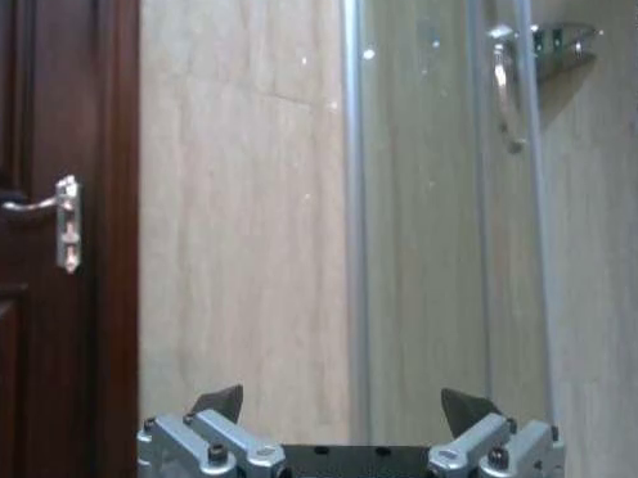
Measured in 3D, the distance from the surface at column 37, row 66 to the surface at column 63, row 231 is 254 mm.
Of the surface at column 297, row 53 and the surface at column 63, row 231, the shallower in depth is the surface at column 63, row 231.
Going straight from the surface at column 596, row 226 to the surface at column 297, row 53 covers 1048 mm.
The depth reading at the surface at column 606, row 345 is 1297 mm.
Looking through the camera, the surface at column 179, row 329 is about 842 mm away.
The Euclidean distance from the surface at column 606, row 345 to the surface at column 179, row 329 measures 1280 mm.
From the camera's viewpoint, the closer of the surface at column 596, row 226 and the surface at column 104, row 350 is the surface at column 104, row 350.
